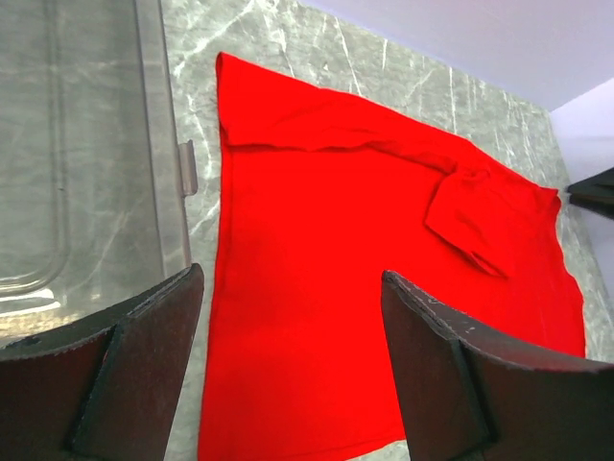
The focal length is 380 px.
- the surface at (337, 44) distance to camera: 48.8 cm
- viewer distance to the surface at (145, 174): 30.6 cm
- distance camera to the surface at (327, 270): 37.2 cm
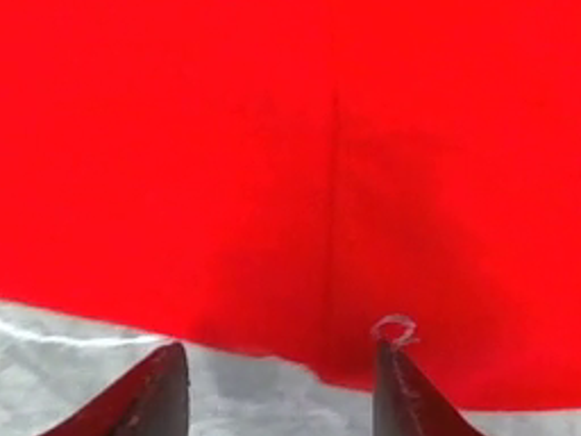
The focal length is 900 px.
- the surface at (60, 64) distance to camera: 14.2 cm
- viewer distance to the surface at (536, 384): 17.0 cm
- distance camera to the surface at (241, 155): 14.9 cm
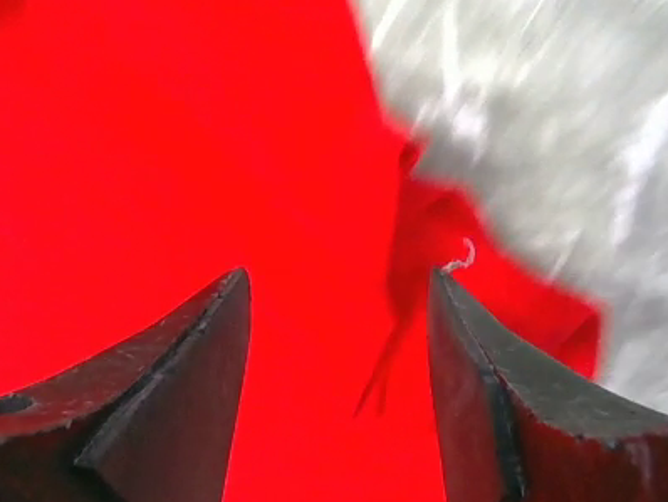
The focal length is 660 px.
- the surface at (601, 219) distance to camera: 21.8 cm
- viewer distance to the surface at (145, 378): 8.9 cm
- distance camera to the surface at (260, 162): 21.9 cm
